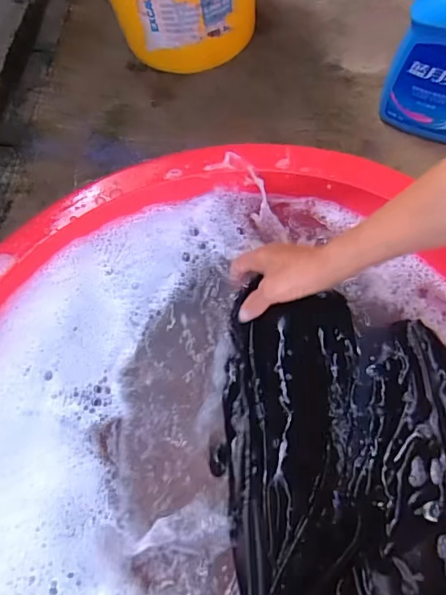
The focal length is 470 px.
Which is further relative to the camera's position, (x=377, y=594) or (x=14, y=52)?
(x=14, y=52)

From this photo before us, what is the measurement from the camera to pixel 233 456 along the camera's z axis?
49.6 centimetres

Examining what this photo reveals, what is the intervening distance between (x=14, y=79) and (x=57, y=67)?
8.9 cm

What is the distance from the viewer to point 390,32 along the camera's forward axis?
33.81 inches

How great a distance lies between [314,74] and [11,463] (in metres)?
0.80

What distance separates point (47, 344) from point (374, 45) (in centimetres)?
79.6

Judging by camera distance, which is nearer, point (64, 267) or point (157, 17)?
point (64, 267)

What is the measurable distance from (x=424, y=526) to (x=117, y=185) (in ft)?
1.61

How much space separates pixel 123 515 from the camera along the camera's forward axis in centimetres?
49.2

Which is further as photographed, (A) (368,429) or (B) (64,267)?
(B) (64,267)

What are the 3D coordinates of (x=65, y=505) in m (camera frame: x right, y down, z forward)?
(-0.154, 0.198, 0.498)

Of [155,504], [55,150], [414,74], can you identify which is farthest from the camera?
[55,150]

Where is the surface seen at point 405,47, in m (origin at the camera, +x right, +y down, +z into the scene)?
(0.272, -0.378, 0.638)

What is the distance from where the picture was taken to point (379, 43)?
0.85 meters

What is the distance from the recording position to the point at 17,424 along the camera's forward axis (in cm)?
51.7

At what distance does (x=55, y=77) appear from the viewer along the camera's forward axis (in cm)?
91.7

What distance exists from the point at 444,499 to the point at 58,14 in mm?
1136

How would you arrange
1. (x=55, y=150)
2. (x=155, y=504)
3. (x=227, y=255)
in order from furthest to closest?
(x=55, y=150) > (x=227, y=255) > (x=155, y=504)

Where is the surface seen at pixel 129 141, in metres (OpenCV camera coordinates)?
(-0.169, -0.293, 0.824)

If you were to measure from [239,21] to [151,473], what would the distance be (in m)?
0.76

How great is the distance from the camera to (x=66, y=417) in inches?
20.56

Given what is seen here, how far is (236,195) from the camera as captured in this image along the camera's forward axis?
0.59 metres

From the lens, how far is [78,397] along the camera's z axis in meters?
0.53
